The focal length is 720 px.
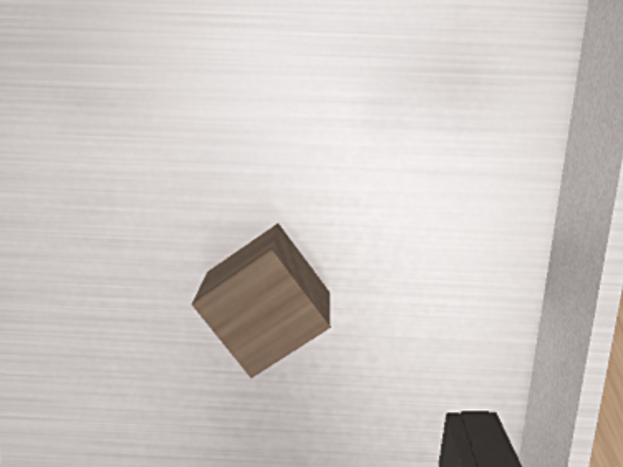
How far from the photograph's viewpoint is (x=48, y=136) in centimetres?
21.0

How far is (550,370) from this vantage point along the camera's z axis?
0.689 feet

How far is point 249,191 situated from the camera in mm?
213

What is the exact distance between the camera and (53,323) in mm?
227

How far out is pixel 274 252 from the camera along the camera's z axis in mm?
190

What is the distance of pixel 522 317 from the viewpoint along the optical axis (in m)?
0.22

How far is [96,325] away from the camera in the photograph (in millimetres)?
226

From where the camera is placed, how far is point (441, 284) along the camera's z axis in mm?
220
